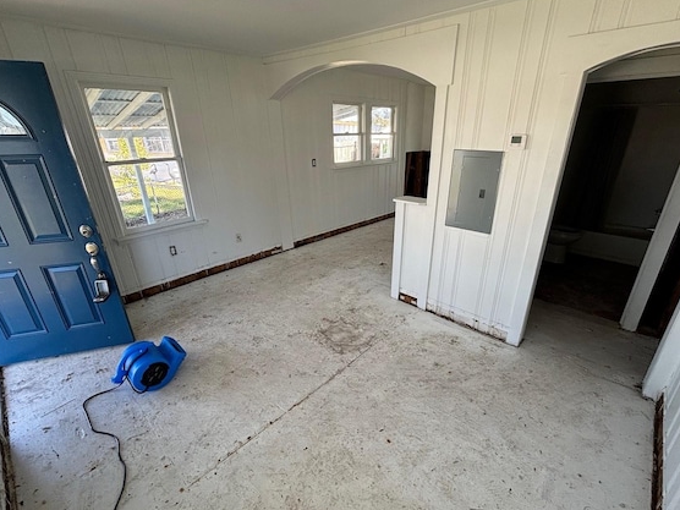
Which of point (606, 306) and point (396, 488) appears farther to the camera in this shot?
point (606, 306)

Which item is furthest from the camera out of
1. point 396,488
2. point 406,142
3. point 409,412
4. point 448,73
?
point 406,142

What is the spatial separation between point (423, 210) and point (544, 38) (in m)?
1.38

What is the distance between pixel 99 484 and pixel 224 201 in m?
2.90

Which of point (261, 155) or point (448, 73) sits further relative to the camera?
point (261, 155)

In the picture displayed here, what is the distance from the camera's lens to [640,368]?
2180 mm

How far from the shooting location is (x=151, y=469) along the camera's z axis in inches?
67.2

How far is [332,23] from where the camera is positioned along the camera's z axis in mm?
2495

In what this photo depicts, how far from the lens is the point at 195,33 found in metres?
2.87

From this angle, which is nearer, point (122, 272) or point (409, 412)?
point (409, 412)

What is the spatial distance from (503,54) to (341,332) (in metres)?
2.37

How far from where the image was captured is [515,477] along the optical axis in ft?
5.04

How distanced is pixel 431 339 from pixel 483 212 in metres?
1.13

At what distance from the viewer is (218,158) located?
12.3 ft

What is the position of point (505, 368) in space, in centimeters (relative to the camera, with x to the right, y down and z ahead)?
(124, 85, 226)

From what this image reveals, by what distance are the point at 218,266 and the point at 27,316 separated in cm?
181

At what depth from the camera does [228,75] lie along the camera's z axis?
3607 millimetres

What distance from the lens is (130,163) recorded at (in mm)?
3185

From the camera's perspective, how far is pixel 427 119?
6.28 meters

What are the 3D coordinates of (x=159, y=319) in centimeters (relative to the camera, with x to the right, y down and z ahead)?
(-168, 62, 308)

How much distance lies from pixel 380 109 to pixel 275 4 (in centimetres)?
360

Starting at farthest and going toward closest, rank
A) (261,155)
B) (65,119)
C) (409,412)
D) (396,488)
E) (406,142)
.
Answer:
(406,142), (261,155), (65,119), (409,412), (396,488)

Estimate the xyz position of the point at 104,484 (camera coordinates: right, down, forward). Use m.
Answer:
(-1.18, 1.17, 1.64)
